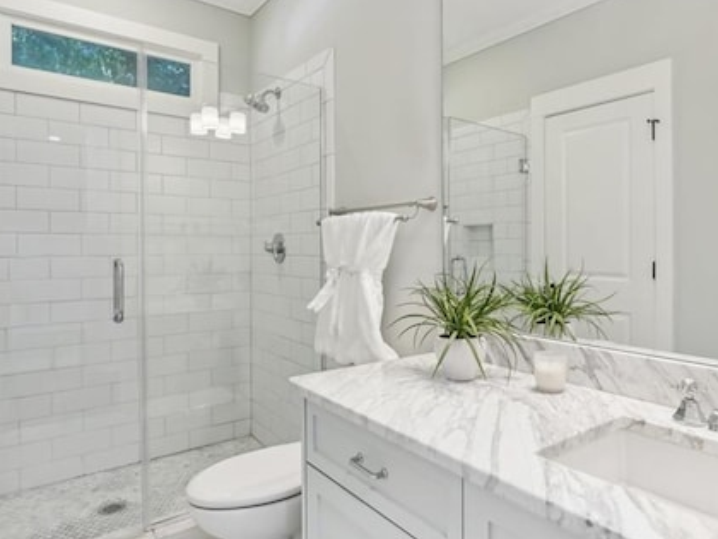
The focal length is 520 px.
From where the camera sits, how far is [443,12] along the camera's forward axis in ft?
5.46

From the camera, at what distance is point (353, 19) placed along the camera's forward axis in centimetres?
212

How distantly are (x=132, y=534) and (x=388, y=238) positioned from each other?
143 cm

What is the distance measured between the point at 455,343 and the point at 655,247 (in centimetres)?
53

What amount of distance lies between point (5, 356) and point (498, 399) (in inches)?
87.8

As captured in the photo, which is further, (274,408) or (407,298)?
(274,408)

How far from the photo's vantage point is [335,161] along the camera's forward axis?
226cm

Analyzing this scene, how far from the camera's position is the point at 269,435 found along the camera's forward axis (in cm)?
256

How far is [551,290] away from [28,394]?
231cm

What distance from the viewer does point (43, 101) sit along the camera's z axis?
2512 millimetres

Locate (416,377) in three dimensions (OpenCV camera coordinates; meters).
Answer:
(0.16, 0.29, 1.39)

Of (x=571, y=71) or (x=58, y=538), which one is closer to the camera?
(x=571, y=71)

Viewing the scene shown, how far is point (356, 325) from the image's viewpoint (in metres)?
1.87

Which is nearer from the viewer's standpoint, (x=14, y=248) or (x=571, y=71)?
(x=571, y=71)

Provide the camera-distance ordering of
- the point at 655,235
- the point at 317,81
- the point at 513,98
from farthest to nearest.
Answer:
the point at 317,81
the point at 513,98
the point at 655,235

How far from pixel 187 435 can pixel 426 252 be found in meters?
1.49

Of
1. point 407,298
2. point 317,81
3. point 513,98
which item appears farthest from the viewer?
point 317,81

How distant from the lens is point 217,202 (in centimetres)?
254

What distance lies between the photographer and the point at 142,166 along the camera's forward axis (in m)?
2.42

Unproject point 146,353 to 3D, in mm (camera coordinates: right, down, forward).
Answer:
(-914, 361, 2425)

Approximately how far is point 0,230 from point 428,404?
2176 mm

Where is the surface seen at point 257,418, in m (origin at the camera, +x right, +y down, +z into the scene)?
(-0.48, 0.72, 2.63)

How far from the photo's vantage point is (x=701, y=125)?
101cm
